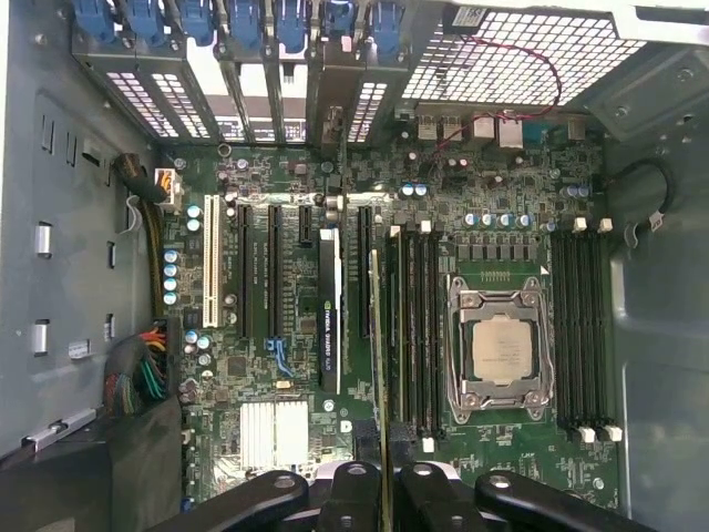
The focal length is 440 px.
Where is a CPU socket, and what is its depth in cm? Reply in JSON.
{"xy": [499, 357], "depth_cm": 30.5}
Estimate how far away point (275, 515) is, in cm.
9.9
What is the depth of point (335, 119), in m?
0.24
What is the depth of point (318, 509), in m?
0.10
